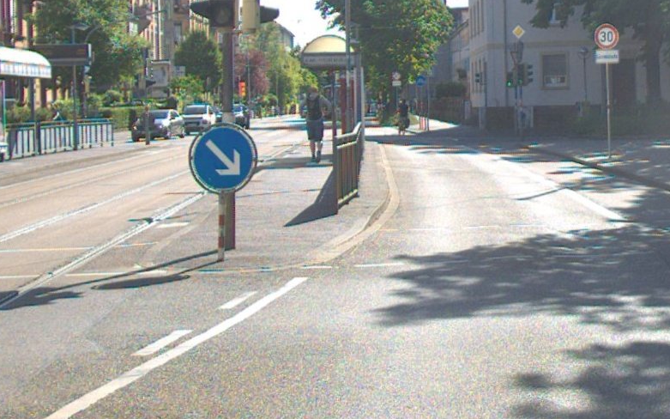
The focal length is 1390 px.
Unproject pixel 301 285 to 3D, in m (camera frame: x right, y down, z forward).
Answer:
(-0.27, 0.61, 11.96)

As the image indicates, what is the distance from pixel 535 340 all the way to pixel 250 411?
2.52 metres

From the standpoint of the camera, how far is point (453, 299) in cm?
1089

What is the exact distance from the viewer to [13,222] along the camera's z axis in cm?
1936

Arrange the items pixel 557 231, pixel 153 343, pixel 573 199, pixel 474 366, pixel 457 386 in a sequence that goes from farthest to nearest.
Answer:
pixel 573 199 > pixel 557 231 > pixel 153 343 > pixel 474 366 > pixel 457 386

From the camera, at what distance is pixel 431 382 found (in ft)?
25.4

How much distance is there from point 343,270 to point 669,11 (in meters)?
37.4

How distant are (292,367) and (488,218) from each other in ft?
34.5

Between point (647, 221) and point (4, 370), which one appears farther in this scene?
point (647, 221)

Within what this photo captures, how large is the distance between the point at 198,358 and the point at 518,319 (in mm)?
2301

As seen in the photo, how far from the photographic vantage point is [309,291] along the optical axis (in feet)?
38.1

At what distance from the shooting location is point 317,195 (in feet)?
68.4

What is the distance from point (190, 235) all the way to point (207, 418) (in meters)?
8.83

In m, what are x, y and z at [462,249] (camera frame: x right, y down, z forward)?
(1.32, 0.40, 14.43)

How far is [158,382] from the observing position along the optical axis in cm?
796

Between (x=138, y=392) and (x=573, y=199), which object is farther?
(x=573, y=199)

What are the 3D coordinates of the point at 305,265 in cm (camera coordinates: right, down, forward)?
(-26, 50, 1325)

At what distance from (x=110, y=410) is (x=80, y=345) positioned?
2.17 meters

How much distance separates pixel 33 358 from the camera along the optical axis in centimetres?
881

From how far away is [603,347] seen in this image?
28.4 feet

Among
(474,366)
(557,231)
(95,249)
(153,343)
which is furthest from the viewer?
(557,231)

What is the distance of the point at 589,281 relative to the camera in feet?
38.6

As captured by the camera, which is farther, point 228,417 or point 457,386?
point 457,386
